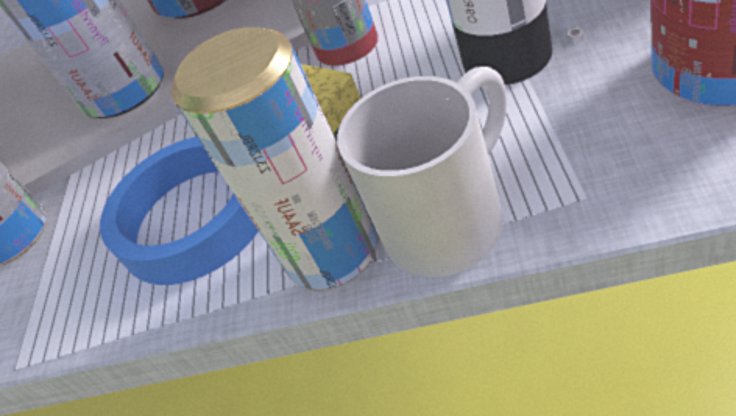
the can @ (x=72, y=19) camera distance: 45 cm
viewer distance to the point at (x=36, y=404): 41 cm
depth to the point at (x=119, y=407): 128 cm
